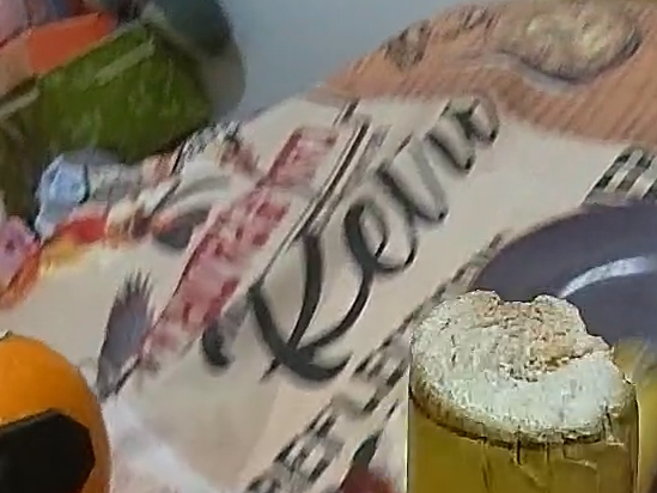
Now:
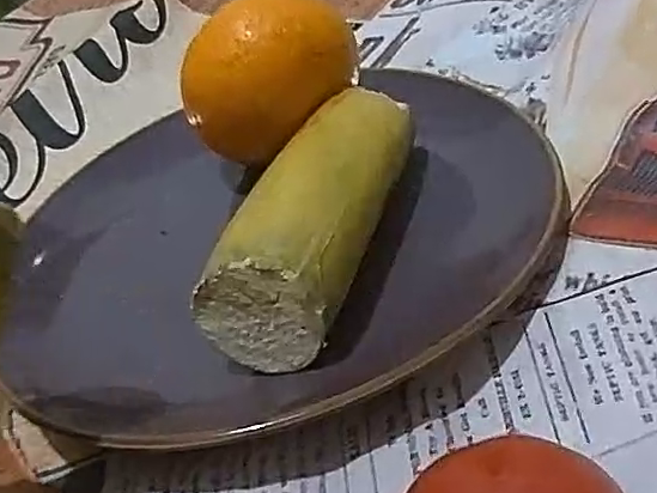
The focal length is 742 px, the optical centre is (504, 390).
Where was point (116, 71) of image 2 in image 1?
[463, 163]
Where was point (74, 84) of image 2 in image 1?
[430, 167]
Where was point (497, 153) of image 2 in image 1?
out of view
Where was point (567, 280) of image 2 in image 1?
out of view
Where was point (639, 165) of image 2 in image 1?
out of view
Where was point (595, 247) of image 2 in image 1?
out of view
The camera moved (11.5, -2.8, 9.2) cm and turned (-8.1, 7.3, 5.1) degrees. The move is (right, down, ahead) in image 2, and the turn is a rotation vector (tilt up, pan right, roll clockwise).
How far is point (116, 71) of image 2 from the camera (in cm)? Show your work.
Match in image 1: (463, 163)
Lens distortion: too large to triangulate
Depth ≈ 34.0 cm
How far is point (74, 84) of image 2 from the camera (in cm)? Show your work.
Match in image 1: (430, 167)
Lens distortion: too large to triangulate
Depth ≈ 32.7 cm
